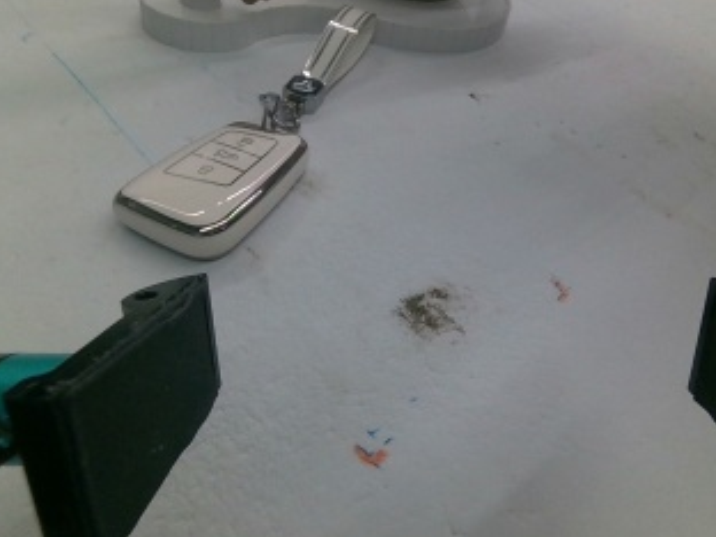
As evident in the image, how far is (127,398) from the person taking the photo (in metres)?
0.068

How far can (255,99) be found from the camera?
24.1 centimetres

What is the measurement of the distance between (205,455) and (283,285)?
5.9 cm

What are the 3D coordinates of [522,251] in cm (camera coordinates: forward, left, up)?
(19.8, -6.7, 0.7)

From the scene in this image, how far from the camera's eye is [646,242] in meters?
0.214

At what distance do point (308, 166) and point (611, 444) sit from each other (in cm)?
15.5

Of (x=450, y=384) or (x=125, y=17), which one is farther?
(x=125, y=17)

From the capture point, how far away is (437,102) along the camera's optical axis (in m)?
0.266

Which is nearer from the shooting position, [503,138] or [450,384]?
[450,384]

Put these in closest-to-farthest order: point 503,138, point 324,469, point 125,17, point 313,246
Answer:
point 324,469, point 313,246, point 503,138, point 125,17

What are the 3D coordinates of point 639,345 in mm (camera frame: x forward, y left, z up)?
(174, -104, -28)

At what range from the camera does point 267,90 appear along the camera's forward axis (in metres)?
0.249

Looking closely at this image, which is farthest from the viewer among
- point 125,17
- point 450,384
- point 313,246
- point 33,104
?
point 125,17

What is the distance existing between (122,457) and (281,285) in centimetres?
10.6

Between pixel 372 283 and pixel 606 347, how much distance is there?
0.088 meters

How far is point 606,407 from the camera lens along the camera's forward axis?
156 mm

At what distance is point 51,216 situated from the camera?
0.581 feet

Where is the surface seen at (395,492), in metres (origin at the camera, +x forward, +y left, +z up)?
(0.131, -0.010, -0.059)

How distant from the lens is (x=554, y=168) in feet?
0.792

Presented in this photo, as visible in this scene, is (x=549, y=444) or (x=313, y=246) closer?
(x=549, y=444)

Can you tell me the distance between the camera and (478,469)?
0.138 metres

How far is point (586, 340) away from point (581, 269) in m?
0.036

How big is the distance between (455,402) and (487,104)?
0.186 meters
